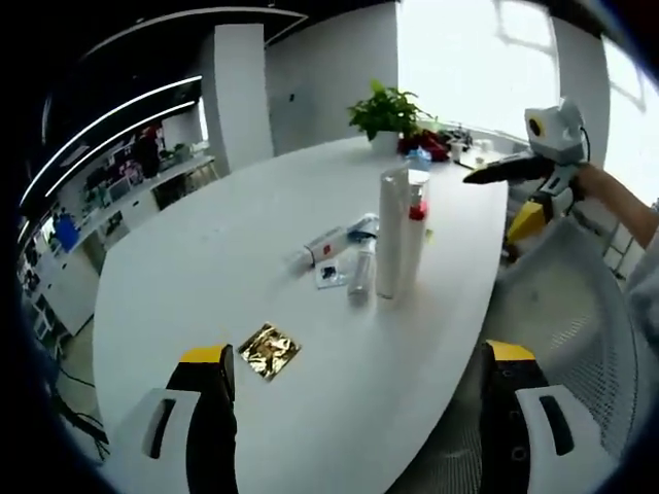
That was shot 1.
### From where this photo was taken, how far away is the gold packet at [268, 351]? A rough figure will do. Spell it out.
Two hundred forty-three millimetres

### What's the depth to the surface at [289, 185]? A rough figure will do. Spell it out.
Six hundred ninety-five millimetres

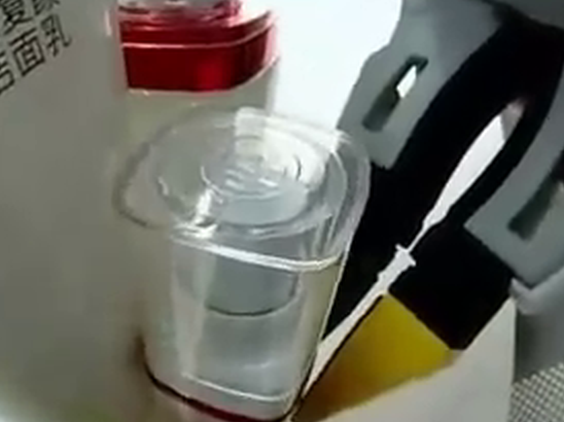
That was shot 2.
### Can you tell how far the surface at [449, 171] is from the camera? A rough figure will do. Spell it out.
One hundred twenty-two millimetres

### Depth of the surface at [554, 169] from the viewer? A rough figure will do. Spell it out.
Eighty-five millimetres

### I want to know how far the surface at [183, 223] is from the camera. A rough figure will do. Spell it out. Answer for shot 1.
Five hundred fifty-six millimetres

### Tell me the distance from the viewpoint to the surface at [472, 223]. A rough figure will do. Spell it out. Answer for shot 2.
Ninety-three millimetres

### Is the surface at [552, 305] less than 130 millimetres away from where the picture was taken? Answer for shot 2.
No

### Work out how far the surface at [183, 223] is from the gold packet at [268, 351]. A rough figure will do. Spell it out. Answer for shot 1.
Five hundred eighty-six millimetres

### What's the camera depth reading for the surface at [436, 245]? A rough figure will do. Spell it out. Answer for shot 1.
Three hundred ninety-five millimetres

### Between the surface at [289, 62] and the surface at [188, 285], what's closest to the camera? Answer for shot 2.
The surface at [188, 285]

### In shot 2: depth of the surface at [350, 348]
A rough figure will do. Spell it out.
One hundred millimetres

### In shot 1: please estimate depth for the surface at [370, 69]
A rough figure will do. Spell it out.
One thousand seven hundred eighty-one millimetres

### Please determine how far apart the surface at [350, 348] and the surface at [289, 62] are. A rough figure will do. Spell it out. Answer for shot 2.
Three hundred twenty-six millimetres

